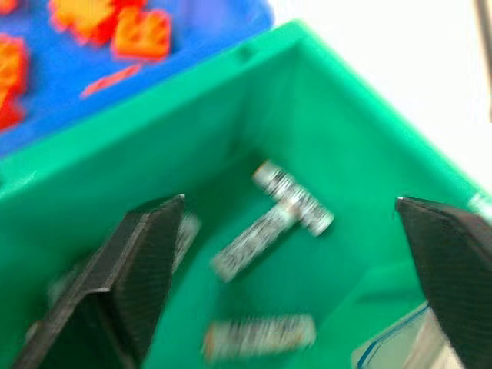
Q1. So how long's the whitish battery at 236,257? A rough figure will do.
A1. 5 cm

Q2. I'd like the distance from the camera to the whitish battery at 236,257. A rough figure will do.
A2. 16 cm

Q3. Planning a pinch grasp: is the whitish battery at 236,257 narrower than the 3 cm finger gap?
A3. Yep

